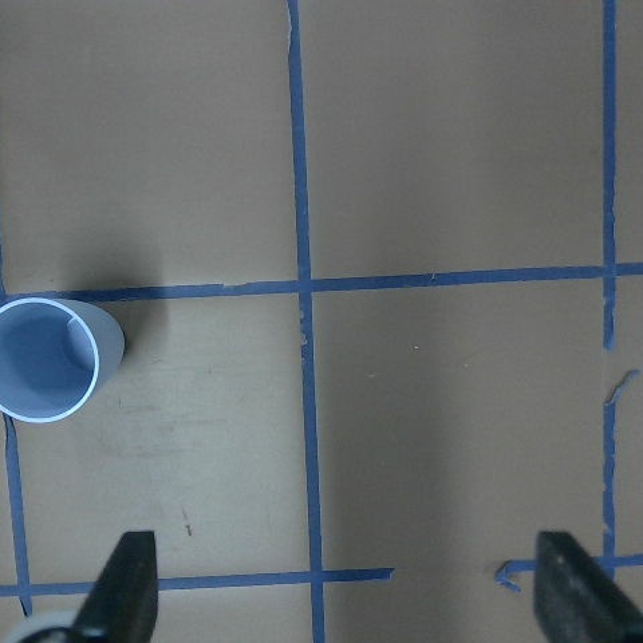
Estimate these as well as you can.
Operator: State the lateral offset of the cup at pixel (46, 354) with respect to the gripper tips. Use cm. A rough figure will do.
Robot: Left by 20cm
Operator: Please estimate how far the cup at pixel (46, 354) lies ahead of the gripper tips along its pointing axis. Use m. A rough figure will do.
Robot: About 0.31m
